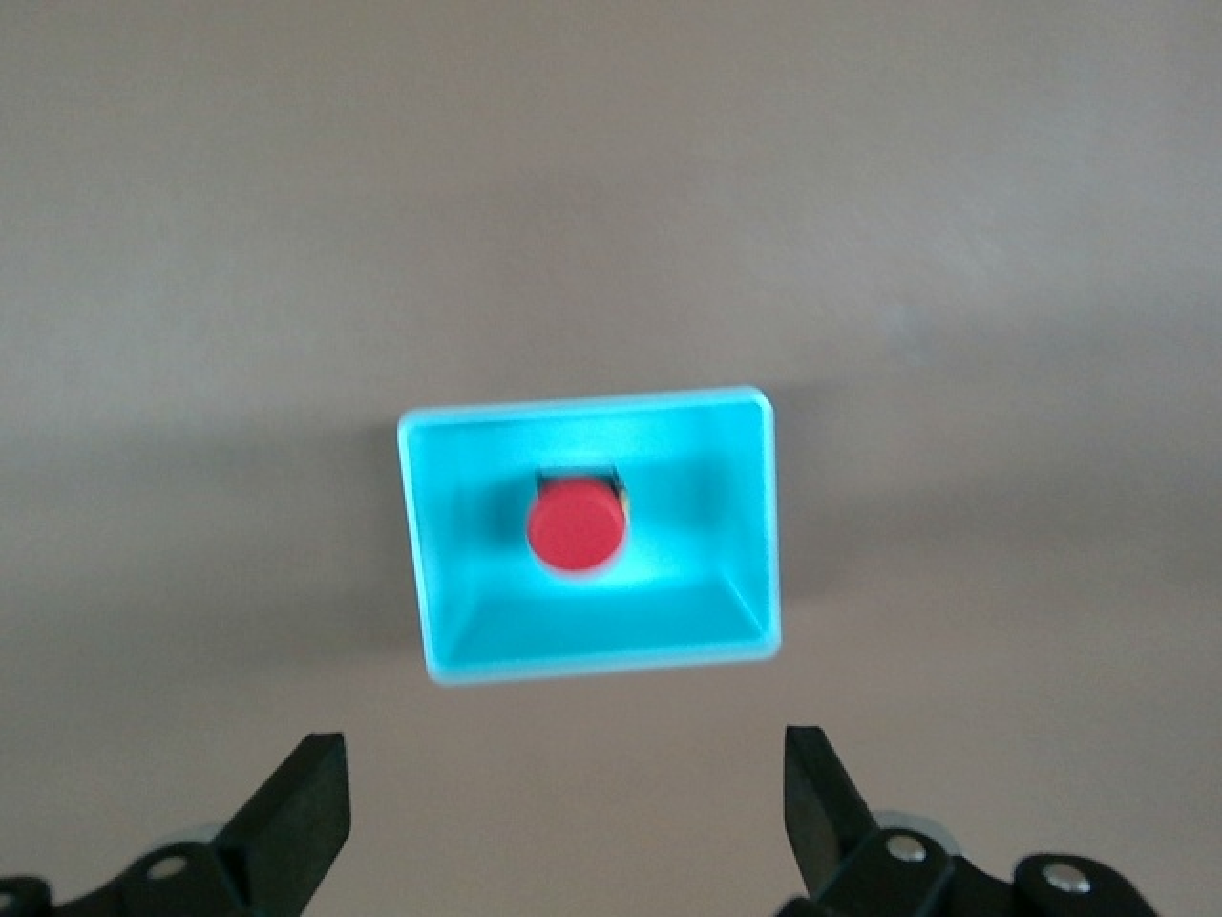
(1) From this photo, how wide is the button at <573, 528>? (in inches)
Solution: I'd put it at 1.4 inches.
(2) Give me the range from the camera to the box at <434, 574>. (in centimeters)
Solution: Estimated at 30.1 centimeters.
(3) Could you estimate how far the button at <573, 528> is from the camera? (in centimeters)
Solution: 27.6 centimeters.
